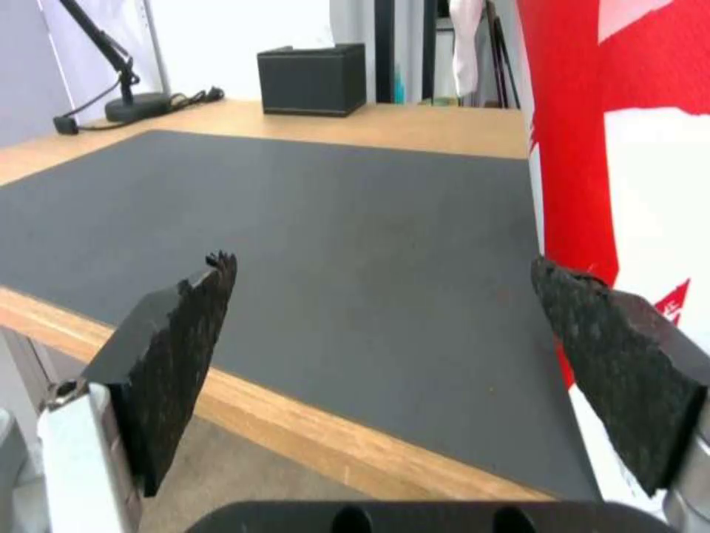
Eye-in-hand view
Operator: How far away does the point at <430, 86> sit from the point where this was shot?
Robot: around 139.7 centimeters
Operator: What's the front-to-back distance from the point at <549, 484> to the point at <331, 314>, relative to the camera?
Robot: around 10.8 centimeters
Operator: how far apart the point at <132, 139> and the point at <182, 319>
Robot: around 75.8 centimeters
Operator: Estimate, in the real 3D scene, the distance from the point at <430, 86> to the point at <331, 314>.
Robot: around 127.2 centimeters
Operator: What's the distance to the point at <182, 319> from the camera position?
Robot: around 9.0 centimeters
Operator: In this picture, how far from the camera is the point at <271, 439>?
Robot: around 22.8 centimeters
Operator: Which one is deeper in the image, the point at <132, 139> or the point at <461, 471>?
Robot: the point at <132, 139>
